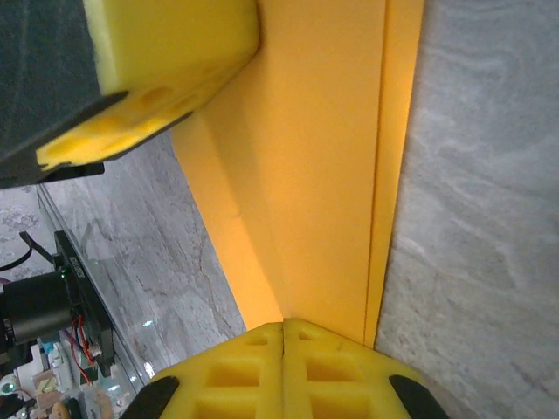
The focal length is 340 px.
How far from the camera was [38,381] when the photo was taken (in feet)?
2.384

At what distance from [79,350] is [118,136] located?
358 millimetres

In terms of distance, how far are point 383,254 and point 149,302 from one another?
0.551 feet

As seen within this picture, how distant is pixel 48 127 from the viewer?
0.067 metres

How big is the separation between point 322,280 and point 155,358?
0.567 ft

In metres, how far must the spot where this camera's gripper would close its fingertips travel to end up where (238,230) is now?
0.035

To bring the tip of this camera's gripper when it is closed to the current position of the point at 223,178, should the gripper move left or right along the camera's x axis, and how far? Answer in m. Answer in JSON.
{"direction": "left", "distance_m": 0.019}

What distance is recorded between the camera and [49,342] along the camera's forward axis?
2.245 ft

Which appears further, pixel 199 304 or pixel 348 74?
pixel 199 304

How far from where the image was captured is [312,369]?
0.071 meters

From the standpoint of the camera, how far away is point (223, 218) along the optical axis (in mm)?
114

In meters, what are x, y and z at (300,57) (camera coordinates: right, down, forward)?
(0.004, -0.033, 0.074)

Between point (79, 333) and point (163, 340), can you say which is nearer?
point (163, 340)

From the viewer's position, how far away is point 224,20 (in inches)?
2.98

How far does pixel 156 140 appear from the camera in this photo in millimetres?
148

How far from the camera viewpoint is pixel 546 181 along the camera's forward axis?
4.7 centimetres

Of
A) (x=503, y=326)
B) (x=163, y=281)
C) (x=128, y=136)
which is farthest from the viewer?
(x=163, y=281)

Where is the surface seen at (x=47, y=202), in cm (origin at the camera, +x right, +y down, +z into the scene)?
(-34.7, -1.0, 50.3)

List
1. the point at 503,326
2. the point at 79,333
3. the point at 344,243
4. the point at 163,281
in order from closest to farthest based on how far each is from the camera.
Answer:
the point at 503,326
the point at 344,243
the point at 163,281
the point at 79,333

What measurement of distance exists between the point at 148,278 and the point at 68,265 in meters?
0.239

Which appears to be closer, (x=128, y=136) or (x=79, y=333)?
(x=128, y=136)

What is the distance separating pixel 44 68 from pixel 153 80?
0.020 meters

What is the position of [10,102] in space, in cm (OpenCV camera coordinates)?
(-5.3, -2.1, 6.6)

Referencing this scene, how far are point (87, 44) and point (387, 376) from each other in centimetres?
8.3

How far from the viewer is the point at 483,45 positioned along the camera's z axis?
50 mm

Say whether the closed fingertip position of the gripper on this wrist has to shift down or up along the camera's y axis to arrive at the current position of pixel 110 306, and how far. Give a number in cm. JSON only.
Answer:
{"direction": "down", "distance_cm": 4.7}

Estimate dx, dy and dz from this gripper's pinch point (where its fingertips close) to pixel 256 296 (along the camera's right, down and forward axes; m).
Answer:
(-0.009, -0.008, 0.013)
